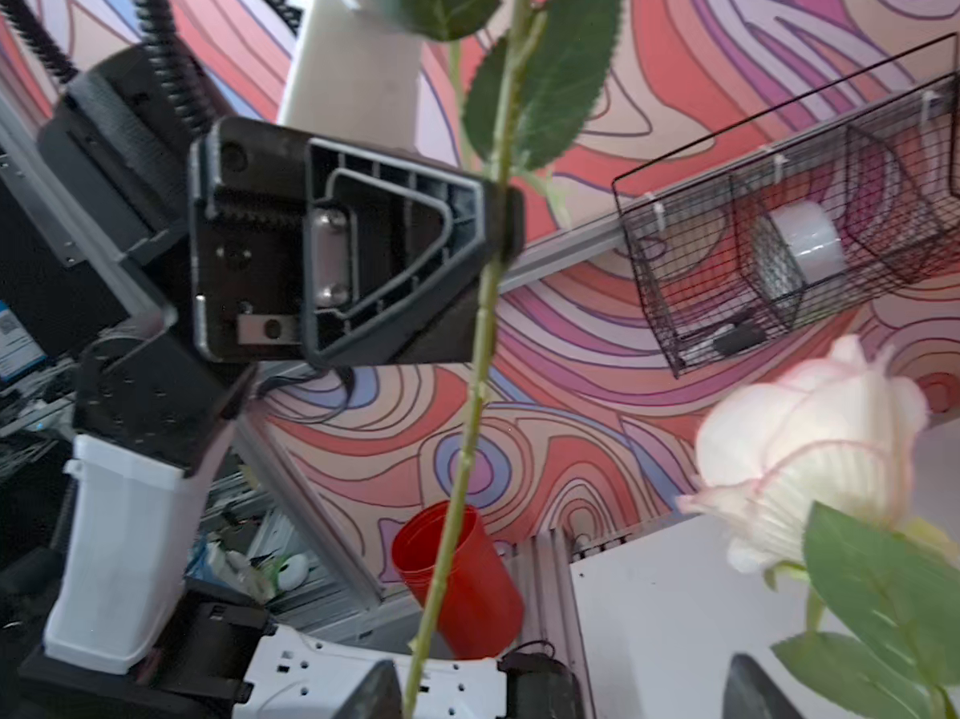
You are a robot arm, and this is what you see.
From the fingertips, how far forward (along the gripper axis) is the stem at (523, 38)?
roughly 3.5in

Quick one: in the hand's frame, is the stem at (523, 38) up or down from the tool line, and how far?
up: 3.9in

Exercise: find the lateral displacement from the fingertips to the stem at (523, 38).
left: 0.2in

